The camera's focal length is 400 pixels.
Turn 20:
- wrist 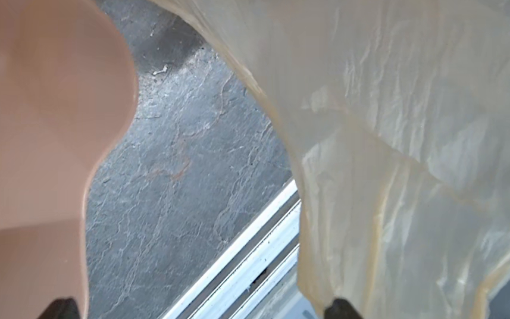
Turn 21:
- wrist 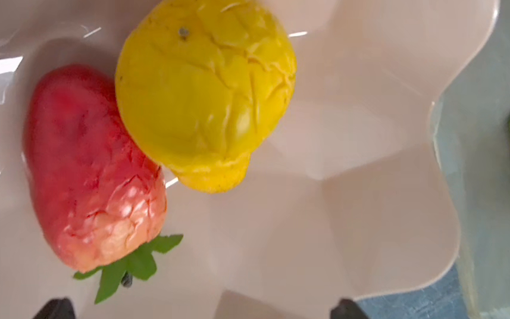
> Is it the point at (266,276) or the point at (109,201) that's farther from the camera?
point at (266,276)
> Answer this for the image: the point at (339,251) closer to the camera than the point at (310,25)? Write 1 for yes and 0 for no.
0
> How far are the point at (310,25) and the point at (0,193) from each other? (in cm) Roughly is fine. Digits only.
15
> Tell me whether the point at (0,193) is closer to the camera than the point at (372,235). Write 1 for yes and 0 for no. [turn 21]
1
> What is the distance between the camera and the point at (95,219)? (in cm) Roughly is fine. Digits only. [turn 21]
14
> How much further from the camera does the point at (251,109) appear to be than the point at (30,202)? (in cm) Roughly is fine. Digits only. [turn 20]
8
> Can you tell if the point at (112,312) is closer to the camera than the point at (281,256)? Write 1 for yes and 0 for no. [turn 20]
1
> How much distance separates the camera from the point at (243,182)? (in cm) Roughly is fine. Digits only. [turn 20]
25
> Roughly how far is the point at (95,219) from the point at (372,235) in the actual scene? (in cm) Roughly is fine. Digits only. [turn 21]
12
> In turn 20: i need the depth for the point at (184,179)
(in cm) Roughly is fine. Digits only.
23
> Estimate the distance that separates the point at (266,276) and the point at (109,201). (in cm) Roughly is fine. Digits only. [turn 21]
9
